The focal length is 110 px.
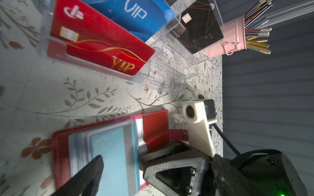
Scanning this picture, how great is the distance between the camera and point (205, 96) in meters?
0.389

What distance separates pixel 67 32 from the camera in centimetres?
8.5

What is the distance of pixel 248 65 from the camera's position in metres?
0.567

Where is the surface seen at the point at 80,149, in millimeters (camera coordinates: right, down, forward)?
(-77, 48, 110)

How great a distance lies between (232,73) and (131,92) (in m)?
0.651

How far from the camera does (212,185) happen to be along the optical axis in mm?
145

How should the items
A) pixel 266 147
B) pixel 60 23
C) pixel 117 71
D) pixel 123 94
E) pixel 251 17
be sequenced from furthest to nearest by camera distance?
pixel 266 147
pixel 251 17
pixel 123 94
pixel 117 71
pixel 60 23

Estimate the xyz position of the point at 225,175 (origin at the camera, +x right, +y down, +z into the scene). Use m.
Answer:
(0.047, 0.050, 0.076)

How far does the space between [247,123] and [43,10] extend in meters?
0.736

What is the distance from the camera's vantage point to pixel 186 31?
0.508ft

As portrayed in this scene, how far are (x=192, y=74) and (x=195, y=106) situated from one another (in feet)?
0.553

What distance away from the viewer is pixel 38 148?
0.298 feet

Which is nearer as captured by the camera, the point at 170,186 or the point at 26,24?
the point at 26,24

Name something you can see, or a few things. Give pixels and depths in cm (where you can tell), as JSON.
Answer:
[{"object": "clear acrylic rack", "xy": [153, 71]}, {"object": "light-blue credit card", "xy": [115, 153], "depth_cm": 13.3}]

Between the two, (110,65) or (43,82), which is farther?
(110,65)

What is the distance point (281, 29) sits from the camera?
0.504 meters

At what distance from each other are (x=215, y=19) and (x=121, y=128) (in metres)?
0.178

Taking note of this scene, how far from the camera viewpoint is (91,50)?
0.103m
